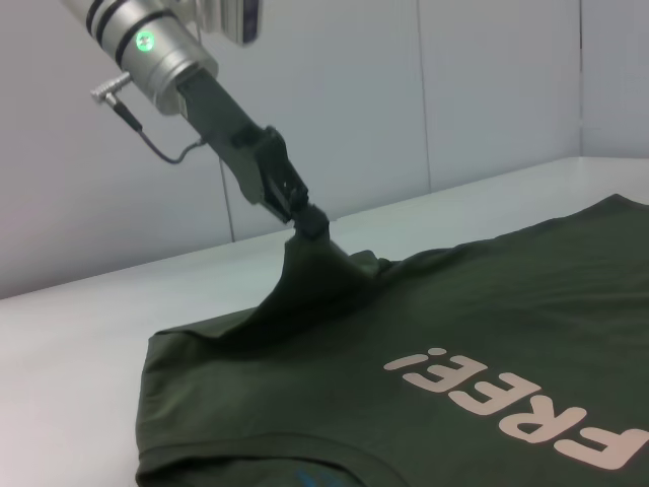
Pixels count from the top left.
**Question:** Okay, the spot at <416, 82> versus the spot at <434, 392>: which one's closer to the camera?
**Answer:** spot at <434, 392>

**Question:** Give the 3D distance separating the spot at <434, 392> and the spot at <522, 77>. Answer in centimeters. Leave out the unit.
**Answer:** 93.1

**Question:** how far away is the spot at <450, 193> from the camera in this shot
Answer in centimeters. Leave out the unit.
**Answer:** 107.0

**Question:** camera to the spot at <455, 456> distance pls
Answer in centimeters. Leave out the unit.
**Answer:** 32.9

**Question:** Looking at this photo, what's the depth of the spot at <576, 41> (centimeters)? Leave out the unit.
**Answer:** 122.8

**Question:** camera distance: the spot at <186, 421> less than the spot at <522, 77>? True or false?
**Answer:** true

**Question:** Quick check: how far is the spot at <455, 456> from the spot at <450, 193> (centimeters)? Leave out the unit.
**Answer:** 78.1

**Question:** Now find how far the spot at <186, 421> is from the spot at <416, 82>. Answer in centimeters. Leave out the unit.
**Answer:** 80.6

